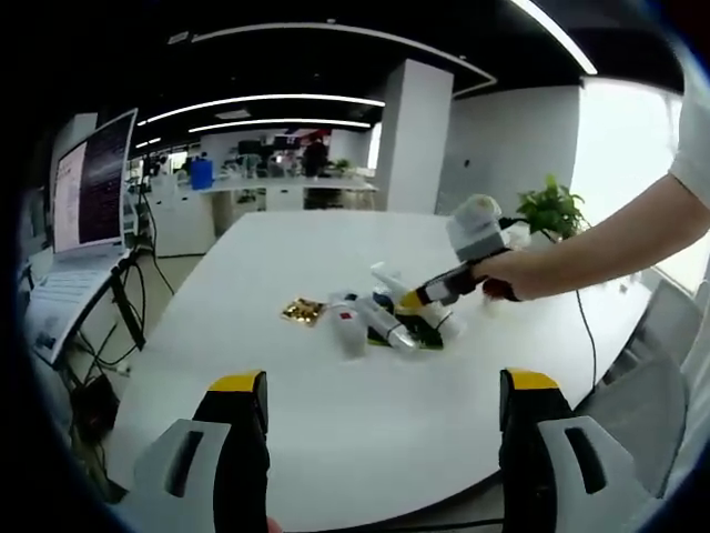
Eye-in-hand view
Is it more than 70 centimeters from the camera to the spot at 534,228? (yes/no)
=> yes
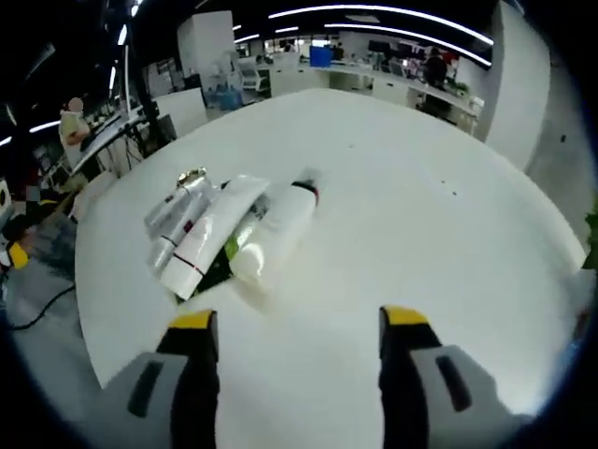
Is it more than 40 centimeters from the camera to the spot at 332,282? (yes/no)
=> no
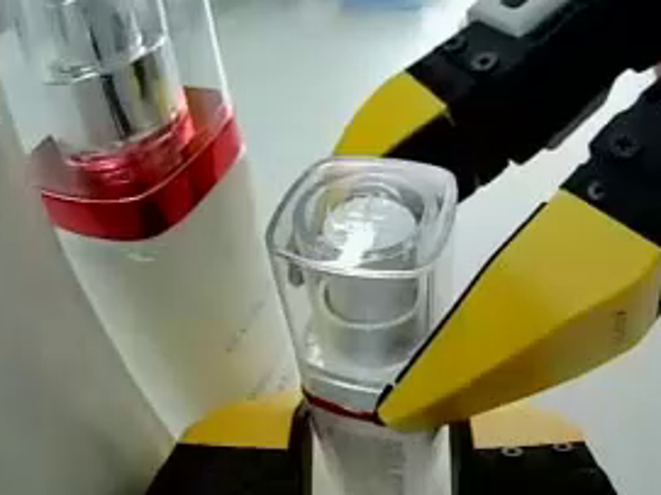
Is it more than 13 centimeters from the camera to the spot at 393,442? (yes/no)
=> no
